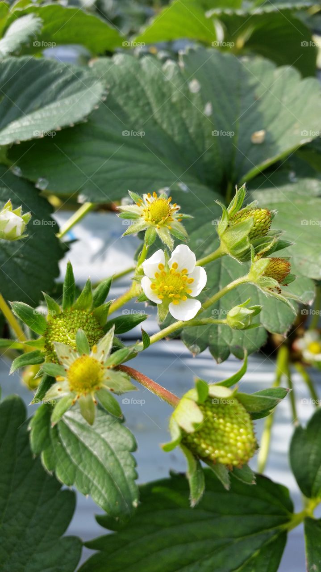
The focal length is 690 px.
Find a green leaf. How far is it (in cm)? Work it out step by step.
Location: (235, 297)
Edge pixels: (194, 231), (259, 347)
Apparent size = √((259 − 194)² + (347 − 231)²) = 133 px
True size ≈ 5.4 cm
Depth = focal length × true size ÷ apparent size = 690 × 5.4 ÷ 133 = 28.0 cm
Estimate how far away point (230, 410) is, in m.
0.210
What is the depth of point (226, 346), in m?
0.275
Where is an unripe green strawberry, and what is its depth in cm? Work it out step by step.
Location: (223, 433)
Edge pixels: (202, 403), (243, 463)
Apparent size = √((243 − 202)² + (463 − 403)²) = 73 px
True size ≈ 2.2 cm
Depth = focal length × true size ÷ apparent size = 690 × 2.2 ÷ 73 = 20.8 cm
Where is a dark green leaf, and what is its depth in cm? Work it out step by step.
Location: (92, 458)
Edge pixels: (43, 414), (136, 502)
Apparent size = √((136 − 43)² + (502 − 414)²) = 128 px
True size ≈ 4.6 cm
Depth = focal length × true size ÷ apparent size = 690 × 4.6 ÷ 128 = 24.8 cm
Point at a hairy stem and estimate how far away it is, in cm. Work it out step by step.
Location: (271, 417)
Edge pixels: (260, 472), (284, 345)
Apparent size = √((284 − 260)² + (472 − 345)²) = 129 px
True size ≈ 6.5 cm
Depth = focal length × true size ÷ apparent size = 690 × 6.5 ÷ 129 = 34.8 cm
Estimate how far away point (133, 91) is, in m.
0.328
